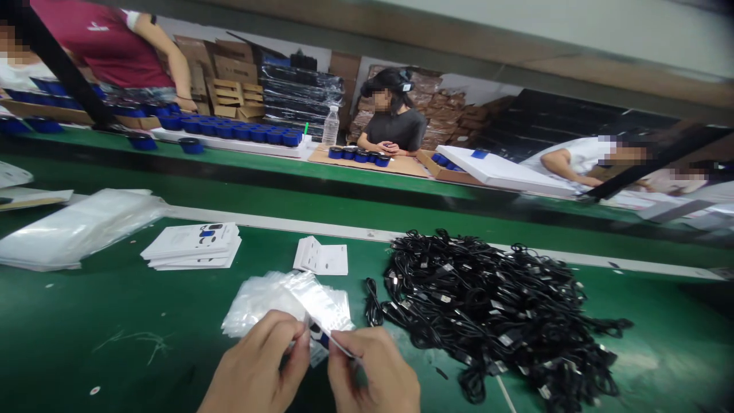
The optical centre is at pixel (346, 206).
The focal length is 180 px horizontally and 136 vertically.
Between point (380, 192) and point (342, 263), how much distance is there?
0.480 metres

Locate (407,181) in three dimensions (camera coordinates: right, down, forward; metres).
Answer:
(0.244, -0.132, 0.714)

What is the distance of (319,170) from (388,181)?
267 millimetres

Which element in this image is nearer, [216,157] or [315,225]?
[315,225]

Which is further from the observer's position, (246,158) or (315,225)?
(246,158)

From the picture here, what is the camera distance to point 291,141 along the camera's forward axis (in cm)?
69.5

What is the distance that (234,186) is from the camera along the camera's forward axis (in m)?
0.600

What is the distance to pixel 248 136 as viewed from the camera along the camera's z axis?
0.695 meters

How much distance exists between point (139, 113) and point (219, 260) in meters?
0.913

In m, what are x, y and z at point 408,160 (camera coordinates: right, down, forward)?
(0.315, -0.308, 0.918)

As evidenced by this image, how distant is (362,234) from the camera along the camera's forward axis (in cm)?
41.5

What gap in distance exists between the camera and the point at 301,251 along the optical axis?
12.43 inches

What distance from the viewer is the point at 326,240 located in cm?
38.0

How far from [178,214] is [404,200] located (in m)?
0.694

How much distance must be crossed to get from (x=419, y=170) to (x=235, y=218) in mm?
762

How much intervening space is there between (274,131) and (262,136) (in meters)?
0.060

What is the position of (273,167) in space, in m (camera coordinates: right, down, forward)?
(-0.258, -0.182, 0.634)

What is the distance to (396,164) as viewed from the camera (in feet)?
2.749

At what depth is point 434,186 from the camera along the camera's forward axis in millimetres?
711

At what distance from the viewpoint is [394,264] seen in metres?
0.335

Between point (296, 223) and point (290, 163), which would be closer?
point (296, 223)
